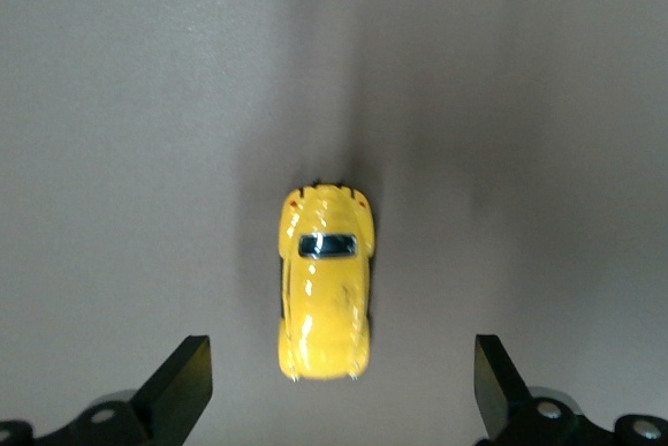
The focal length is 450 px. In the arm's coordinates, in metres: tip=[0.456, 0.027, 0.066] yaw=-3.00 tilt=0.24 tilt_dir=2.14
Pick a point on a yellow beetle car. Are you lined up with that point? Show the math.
Yellow beetle car: at (326, 227)
Going straight down, the gripper lands at: (340, 288)
Offset right in the image ≈ -0.005 m
Offset up in the image ≈ 0.027 m
Image right, in the arm's axes = (cos(yaw), sin(yaw)) = (cos(-3.00), sin(-3.00)) = (-0.990, -0.141)
Image up, in the arm's axes = (-sin(yaw), cos(yaw)) = (0.141, -0.990)
Move = offset right * image right + offset up * image up = -0.005 * (-0.990, -0.141) + 0.027 * (0.141, -0.990) = (0.009, -0.026) m
Target = tip + move = (0.456, 0.027) + (0.009, -0.026) = (0.465, 0.001) m
Distance to move = sqrt(0.009^2 + (-0.026)^2) = 0.028 m
Lined up (within 0.02 m)? 0.028 >= 0.02, so no
